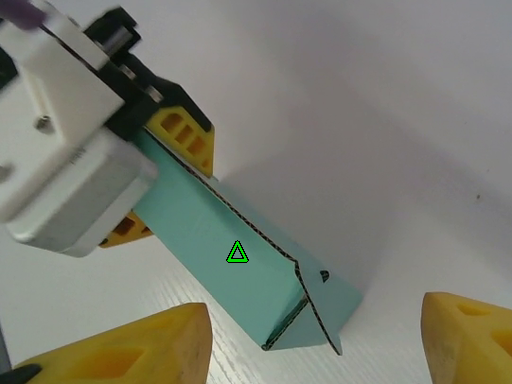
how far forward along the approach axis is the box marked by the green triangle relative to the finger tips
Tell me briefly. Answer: Still 5.1 cm.
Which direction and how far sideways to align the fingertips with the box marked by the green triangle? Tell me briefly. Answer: Should be 2.8 cm left.
